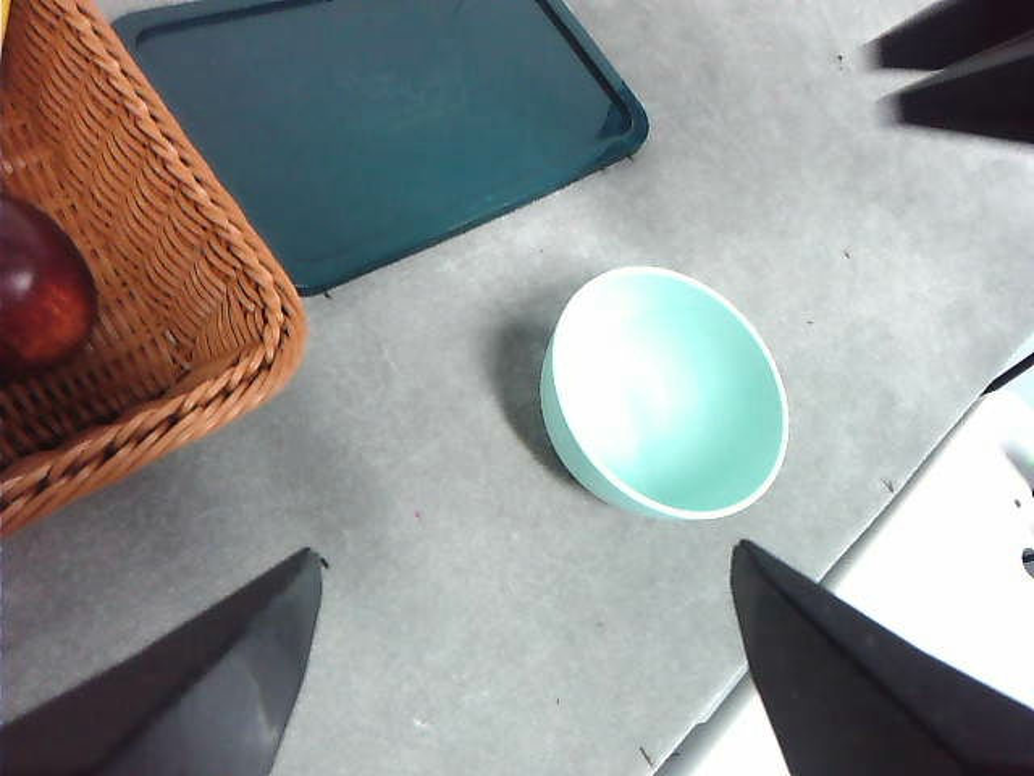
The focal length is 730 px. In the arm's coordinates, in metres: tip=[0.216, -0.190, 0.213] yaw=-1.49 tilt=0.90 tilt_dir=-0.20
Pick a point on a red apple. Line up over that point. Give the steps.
Red apple: pixel (49, 291)
Going straight down, the gripper lands at: (367, 692)
Offset right in the image: about -0.124 m
Offset up in the image: about 0.108 m
Image right, in the arm's axes = (cos(yaw), sin(yaw)) = (cos(-1.49), sin(-1.49)) = (0.081, -0.997)
Image up, in the arm's axes = (-sin(yaw), cos(yaw)) = (0.997, 0.081)
Move = offset right * image right + offset up * image up = -0.124 * (0.081, -0.997) + 0.108 * (0.997, 0.081) = (0.098, 0.132) m
New position = tip + move = (0.216, -0.190) + (0.098, 0.132) = (0.314, -0.058) m
Length of the move = sqrt(0.098^2 + 0.132^2) = 0.164 m
Lined up to begin with (within 0.02 m)? 0.164 >= 0.02, so no
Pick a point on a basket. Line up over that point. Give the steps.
Basket: pixel (199, 335)
Going straight down, the gripper lands at: (367, 692)
Offset right in the image: about -0.082 m
Offset up in the image: about 0.122 m
Image right, in the arm's axes = (cos(yaw), sin(yaw)) = (cos(-1.49), sin(-1.49)) = (0.081, -0.997)
Image up, in the arm's axes = (-sin(yaw), cos(yaw)) = (0.997, 0.081)
Move = offset right * image right + offset up * image up = -0.082 * (0.081, -0.997) + 0.122 * (0.997, 0.081) = (0.115, 0.092) m
New position = tip + move = (0.216, -0.190) + (0.115, 0.092) = (0.331, -0.098) m
Length of the move = sqrt(0.115^2 + 0.092^2) = 0.147 m
Lined up to begin with (within 0.02 m)? 0.147 >= 0.02, so no
